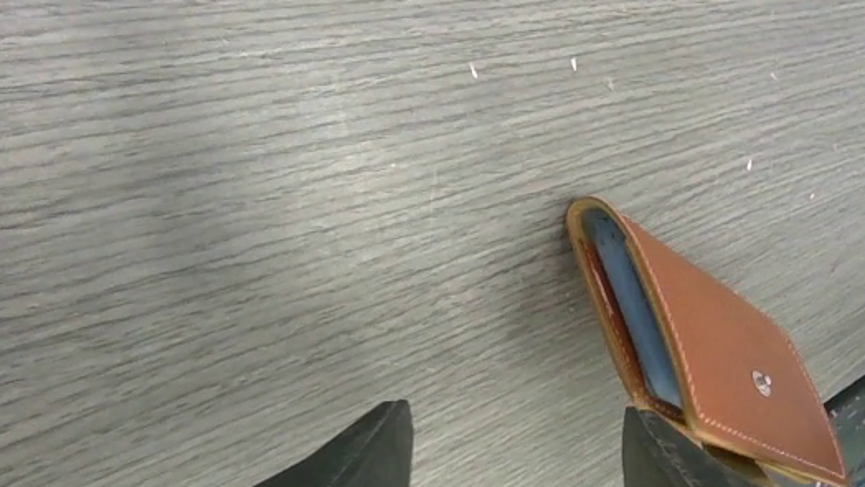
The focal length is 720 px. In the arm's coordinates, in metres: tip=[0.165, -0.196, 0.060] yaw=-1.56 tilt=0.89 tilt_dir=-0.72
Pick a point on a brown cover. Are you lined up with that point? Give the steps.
Brown cover: at (751, 411)
Spot straight below the gripper: (392, 360)
Gap right in the image ≈ 0.081 m
Gap up in the image ≈ -0.018 m
Image right, in the arm's axes = (cos(yaw), sin(yaw)) = (cos(-1.56), sin(-1.56)) = (0.011, -1.000)
Image up, in the arm's axes = (-sin(yaw), cos(yaw)) = (1.000, 0.011)
Move = gap right × image right + gap up × image up = 0.081 × (0.011, -1.000) + (-0.018) × (1.000, 0.011) = (-0.017, -0.081) m
Goal = tip + move = (0.165, -0.196) + (-0.017, -0.081) = (0.148, -0.277) m
Distance to move = √((-0.017)² + (-0.081)²) = 0.083 m
Lined up (within 0.02 m)? 0.083 ≥ 0.02, so no
